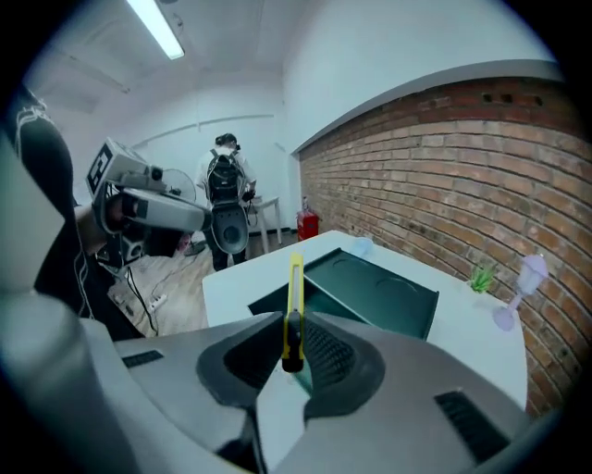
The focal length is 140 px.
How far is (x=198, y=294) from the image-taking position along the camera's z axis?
1202 millimetres

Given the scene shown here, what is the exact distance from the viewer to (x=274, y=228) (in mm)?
2516

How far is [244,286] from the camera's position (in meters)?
0.34

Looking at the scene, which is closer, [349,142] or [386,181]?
[386,181]

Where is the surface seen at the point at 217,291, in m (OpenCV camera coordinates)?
(-0.209, 0.141, 0.329)

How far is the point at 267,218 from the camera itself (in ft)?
7.89

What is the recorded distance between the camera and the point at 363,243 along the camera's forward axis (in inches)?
17.10

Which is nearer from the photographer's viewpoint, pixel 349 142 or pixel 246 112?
pixel 349 142

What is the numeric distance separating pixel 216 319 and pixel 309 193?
72.24 inches

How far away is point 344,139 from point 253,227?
2.08 metres

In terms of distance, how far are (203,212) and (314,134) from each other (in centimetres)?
133.7

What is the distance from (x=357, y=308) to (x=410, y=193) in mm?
662

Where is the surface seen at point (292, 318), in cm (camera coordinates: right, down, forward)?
(-0.3, 6.3, 10.0)

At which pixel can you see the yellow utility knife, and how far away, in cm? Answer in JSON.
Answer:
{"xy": [294, 287], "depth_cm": 11.7}

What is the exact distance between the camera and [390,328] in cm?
14.6

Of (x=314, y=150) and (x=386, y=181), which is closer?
(x=386, y=181)

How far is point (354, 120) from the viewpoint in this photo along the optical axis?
756 millimetres

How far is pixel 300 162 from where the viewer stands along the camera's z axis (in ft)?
6.60
